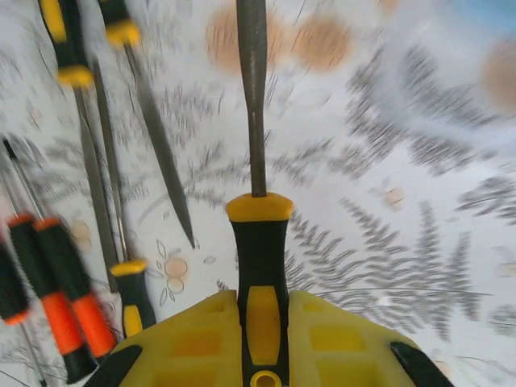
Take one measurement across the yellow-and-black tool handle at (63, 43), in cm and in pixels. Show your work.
Physical span ≈ 1.4 cm
Edge pixels: (53, 46), (82, 39)
Span in pixels = √((82 − 53)² + (46 − 39)²) = 30 px
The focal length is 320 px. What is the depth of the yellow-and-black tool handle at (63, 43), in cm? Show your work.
Distance = focal length × physical span ÷ span in pixels = 320 × 1.4 ÷ 30 = 14.9 cm
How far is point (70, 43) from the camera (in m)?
0.158
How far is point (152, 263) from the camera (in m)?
0.175
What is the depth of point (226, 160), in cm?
17.0
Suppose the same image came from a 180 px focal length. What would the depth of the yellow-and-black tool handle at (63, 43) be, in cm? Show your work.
Distance = focal length × physical span ÷ span in pixels = 180 × 1.4 ÷ 30 = 8.4 cm
